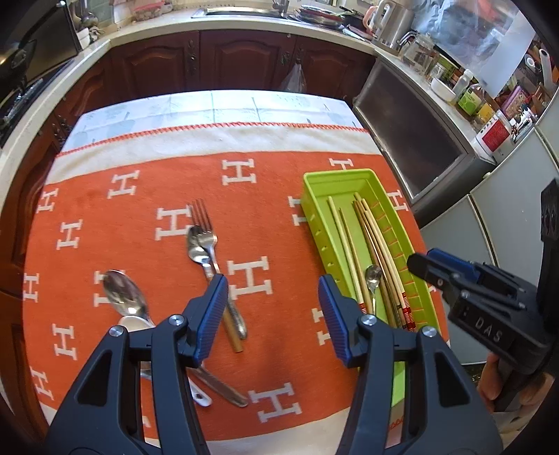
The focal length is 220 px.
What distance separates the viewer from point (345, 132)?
0.40 metres

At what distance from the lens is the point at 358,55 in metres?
0.68

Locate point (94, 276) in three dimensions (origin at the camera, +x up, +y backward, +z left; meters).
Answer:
(-0.070, -0.189, 0.221)

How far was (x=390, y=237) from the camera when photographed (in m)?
0.26

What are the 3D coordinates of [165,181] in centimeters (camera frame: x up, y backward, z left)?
(5.4, -26.9, 15.2)

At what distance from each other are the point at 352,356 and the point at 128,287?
0.22 meters

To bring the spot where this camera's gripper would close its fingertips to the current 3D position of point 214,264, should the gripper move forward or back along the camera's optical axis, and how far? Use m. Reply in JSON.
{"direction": "forward", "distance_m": 0.095}

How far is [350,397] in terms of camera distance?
17.9cm

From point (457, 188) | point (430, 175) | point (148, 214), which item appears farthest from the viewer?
point (430, 175)

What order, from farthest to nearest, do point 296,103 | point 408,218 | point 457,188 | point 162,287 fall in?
1. point 457,188
2. point 296,103
3. point 408,218
4. point 162,287

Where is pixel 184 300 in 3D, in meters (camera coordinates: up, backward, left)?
(-0.087, -0.207, 0.097)

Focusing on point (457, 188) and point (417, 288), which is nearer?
point (417, 288)

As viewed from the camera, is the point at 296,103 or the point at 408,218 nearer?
the point at 408,218

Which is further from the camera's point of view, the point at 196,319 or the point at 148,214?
the point at 148,214

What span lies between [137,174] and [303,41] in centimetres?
79.2

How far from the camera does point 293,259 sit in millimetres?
252

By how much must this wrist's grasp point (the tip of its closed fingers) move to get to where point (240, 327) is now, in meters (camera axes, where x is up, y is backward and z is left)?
(-0.078, -0.072, 0.034)

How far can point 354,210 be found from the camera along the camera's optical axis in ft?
0.99

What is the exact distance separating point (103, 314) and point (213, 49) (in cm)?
85.0

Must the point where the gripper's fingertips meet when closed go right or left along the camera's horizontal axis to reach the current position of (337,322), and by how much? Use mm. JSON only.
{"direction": "right", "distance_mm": 26}

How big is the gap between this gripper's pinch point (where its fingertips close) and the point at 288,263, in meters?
0.12

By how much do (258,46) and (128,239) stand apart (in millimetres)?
801

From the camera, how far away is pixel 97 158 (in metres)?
0.26

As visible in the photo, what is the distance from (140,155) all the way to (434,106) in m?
0.81

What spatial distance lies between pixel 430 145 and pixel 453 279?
0.68 m

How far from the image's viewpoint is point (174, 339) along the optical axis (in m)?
0.06

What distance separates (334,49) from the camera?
662 millimetres
